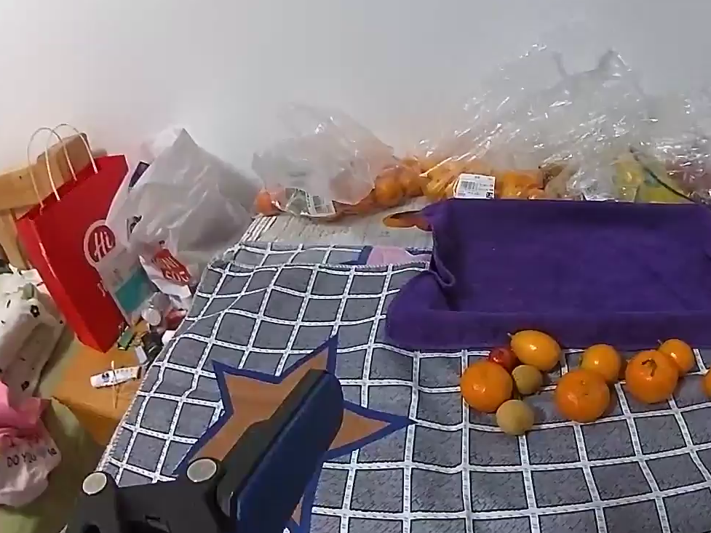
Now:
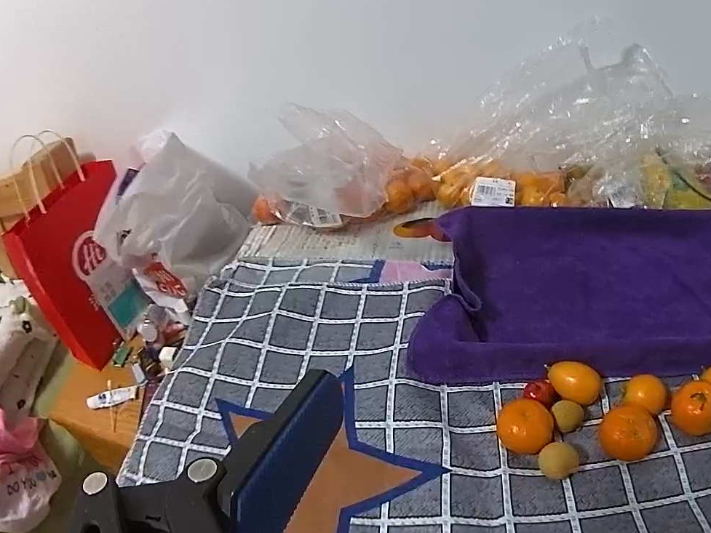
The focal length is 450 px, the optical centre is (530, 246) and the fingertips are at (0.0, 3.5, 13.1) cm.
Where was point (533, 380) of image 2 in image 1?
[497, 347]
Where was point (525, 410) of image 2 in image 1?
[486, 371]
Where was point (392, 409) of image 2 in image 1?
[369, 369]
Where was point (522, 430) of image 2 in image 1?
[482, 388]
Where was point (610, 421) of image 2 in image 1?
[564, 383]
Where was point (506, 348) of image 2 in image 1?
[474, 317]
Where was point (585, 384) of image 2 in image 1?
[544, 351]
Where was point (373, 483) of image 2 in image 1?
[346, 433]
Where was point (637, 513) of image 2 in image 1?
[588, 470]
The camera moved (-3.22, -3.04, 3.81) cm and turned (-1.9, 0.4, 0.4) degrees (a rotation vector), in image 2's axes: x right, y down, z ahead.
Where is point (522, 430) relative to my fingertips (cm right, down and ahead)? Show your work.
In image 1: (482, 388)
Lens distortion: too large to triangulate
Estimated depth: about 29.1 cm
Right of the camera: about -0.5 cm
Down from the camera: about 12.7 cm
Offset = (right, down, depth) - fingertips = (-0.5, 12.7, 29.1) - (0.0, 3.5, 13.1) = (-0.5, 9.2, 16.0) cm
Would the fingertips close on that exact spot? no
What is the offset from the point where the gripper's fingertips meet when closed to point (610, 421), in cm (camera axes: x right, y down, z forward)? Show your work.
In image 1: (564, 383)
Lens distortion: too large to triangulate
Estimated depth: about 29.6 cm
Right of the camera: about 5.6 cm
Down from the camera: about 12.3 cm
Offset = (right, down, depth) - fingertips = (5.6, 12.3, 29.6) - (0.0, 3.5, 13.1) = (5.6, 8.8, 16.5) cm
Would the fingertips close on that exact spot? no
